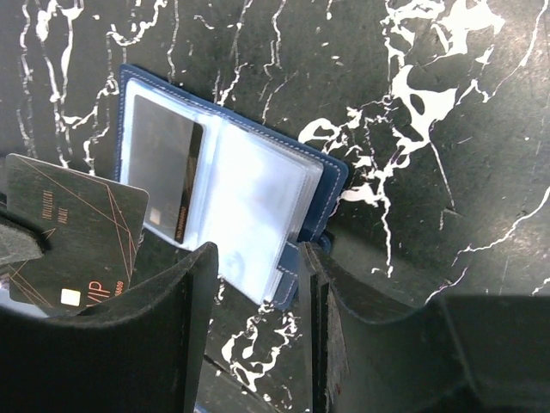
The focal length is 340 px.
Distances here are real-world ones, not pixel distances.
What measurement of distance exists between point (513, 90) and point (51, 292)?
222 mm

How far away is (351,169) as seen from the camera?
17.1 cm

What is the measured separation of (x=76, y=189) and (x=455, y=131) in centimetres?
16.0

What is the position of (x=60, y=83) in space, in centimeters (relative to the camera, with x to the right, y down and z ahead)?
(-15.9, -9.4, 24.7)

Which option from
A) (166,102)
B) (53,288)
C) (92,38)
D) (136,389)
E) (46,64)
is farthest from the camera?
(46,64)

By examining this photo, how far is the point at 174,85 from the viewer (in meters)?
0.201

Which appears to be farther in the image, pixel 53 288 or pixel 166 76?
pixel 166 76

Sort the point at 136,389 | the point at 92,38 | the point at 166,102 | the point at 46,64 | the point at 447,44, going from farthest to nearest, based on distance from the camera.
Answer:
the point at 46,64
the point at 92,38
the point at 166,102
the point at 447,44
the point at 136,389

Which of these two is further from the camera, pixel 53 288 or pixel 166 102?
pixel 166 102

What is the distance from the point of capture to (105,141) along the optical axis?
0.247 meters

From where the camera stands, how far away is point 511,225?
0.146 meters

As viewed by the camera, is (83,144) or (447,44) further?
(83,144)

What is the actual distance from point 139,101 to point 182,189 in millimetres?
59

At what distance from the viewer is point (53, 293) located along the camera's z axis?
164mm

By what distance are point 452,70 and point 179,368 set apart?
0.147 meters

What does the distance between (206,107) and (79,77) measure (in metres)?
0.115

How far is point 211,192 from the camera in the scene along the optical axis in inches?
7.77

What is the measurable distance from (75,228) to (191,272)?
7.6 centimetres

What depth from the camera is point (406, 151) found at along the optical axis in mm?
155

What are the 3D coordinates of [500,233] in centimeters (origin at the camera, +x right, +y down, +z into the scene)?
(10.0, 1.1, 14.9)

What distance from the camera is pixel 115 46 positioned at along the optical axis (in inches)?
8.34

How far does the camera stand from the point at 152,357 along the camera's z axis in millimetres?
67

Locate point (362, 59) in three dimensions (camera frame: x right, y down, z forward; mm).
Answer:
(39, -67, 151)
